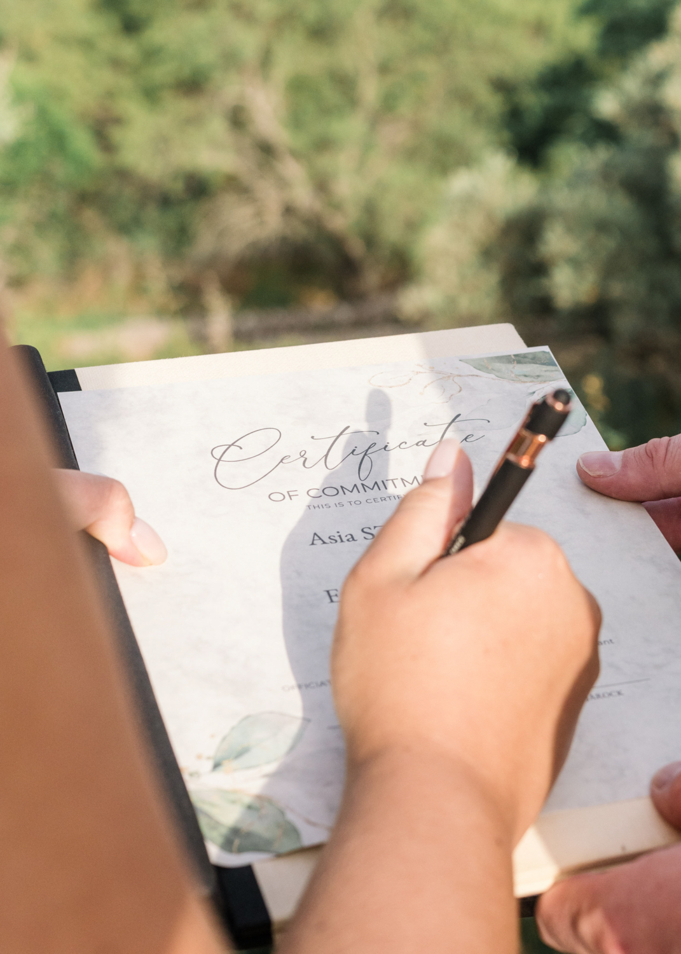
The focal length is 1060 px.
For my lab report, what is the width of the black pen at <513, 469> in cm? 1.2
